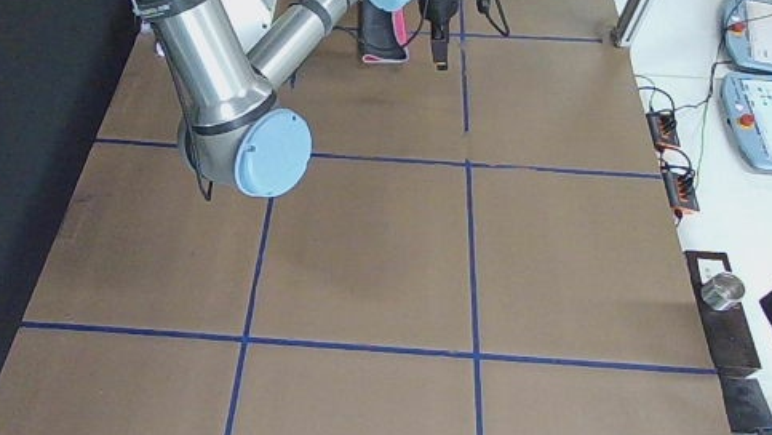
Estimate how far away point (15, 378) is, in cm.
98.5
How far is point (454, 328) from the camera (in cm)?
103.4
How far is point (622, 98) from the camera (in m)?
1.349
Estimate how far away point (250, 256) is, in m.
1.118
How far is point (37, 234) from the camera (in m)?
1.245
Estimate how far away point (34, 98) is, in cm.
118.0
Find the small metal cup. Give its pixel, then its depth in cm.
(718, 291), 108.3 cm
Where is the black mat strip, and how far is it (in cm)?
(734, 349), 105.2 cm
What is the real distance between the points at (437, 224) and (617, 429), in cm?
45.6
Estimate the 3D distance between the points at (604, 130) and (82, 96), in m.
1.199
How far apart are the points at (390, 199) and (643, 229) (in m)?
0.495
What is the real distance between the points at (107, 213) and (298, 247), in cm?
38.8
